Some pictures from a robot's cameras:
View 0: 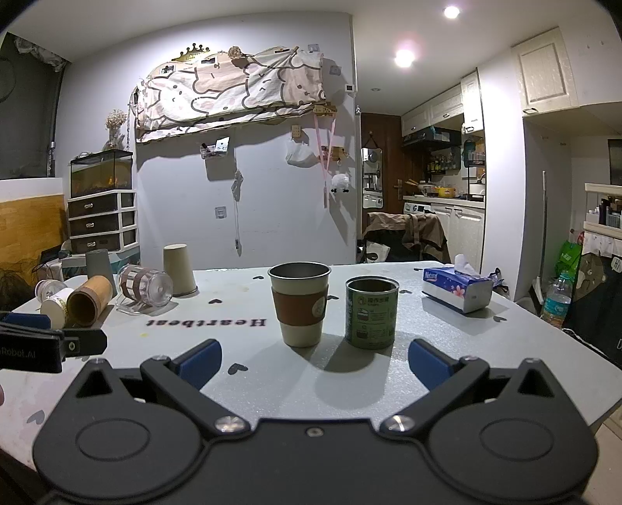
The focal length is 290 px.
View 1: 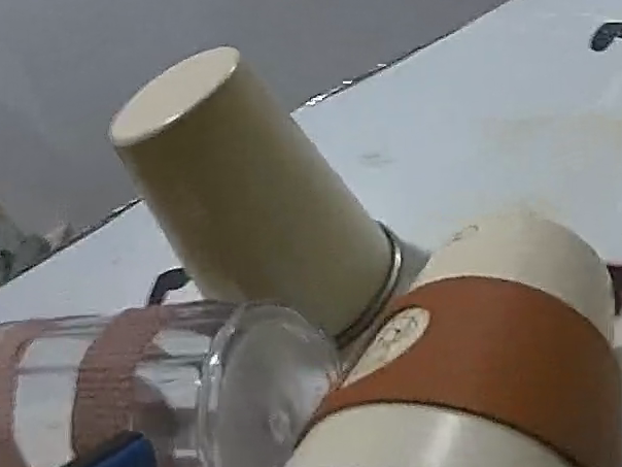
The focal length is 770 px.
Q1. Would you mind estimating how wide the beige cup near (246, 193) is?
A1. Around 0.063m, I'd say.

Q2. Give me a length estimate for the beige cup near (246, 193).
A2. I'd say 0.120m.

